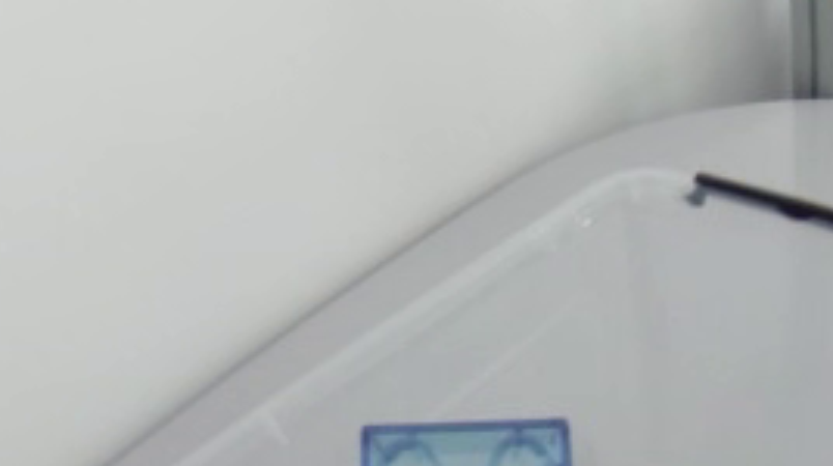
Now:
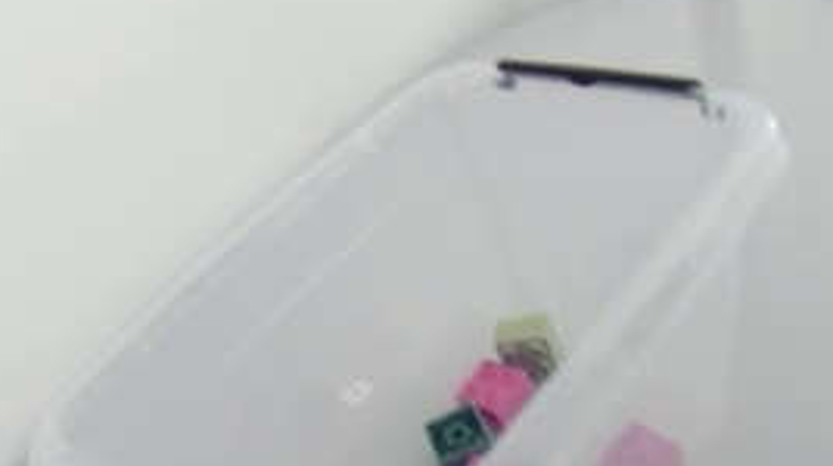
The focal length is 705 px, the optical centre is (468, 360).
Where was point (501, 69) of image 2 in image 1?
[697, 183]
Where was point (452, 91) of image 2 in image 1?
[635, 198]
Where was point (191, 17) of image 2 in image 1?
[311, 61]
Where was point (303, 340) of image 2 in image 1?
hidden
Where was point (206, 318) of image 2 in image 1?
[349, 411]
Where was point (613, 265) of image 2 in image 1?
[767, 409]
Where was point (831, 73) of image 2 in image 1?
out of view
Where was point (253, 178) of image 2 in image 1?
[345, 245]
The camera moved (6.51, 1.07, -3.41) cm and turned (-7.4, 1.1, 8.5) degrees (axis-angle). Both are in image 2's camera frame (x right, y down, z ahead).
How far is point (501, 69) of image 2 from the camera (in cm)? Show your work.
Same point in image 1: (697, 183)
Lens distortion: too large to triangulate
Estimated depth ≈ 31.9 cm
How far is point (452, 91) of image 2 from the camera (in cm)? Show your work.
Same point in image 1: (635, 198)
Lens distortion: too large to triangulate
Estimated depth ≈ 34.5 cm
